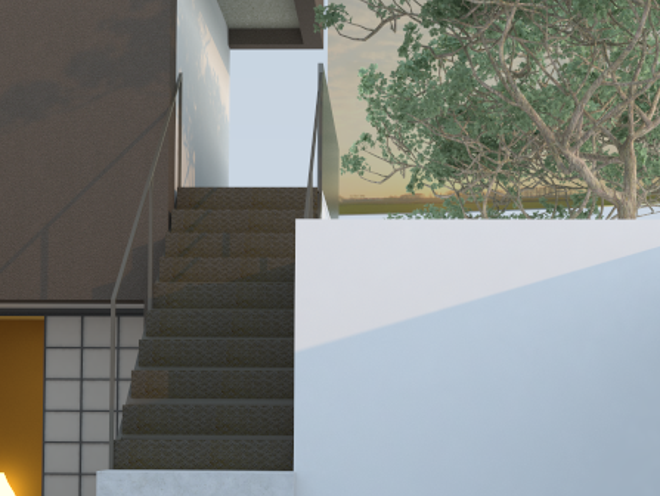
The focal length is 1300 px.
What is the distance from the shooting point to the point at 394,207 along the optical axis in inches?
881

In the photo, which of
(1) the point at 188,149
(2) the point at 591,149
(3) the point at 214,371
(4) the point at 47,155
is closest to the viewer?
(3) the point at 214,371

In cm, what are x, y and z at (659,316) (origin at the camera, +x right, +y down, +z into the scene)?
(195, 41, 770)

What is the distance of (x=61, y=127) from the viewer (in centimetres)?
1025

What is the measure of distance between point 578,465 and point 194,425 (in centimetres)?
239

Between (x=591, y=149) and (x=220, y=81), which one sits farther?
(x=591, y=149)

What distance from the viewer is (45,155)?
10221mm

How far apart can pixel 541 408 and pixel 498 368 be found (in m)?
0.35

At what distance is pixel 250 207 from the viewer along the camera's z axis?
10.3 meters

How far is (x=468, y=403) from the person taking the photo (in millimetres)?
7678

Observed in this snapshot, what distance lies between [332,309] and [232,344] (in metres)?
1.18

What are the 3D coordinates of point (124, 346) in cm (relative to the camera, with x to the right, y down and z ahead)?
(-169, 81, 1077)

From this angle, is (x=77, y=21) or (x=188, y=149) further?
(x=188, y=149)

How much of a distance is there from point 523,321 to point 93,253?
3.81 metres

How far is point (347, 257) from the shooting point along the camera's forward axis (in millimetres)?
7839

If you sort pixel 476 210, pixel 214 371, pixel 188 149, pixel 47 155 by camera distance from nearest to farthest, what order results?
pixel 214 371, pixel 47 155, pixel 188 149, pixel 476 210

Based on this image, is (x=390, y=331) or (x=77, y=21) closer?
(x=390, y=331)

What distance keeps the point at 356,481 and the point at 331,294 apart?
44.4 inches

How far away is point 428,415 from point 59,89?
434 cm

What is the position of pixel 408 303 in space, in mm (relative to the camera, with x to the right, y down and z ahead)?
(467, 332, 7780)

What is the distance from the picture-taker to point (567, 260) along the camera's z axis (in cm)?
777

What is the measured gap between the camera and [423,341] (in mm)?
7745

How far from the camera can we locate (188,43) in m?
11.2
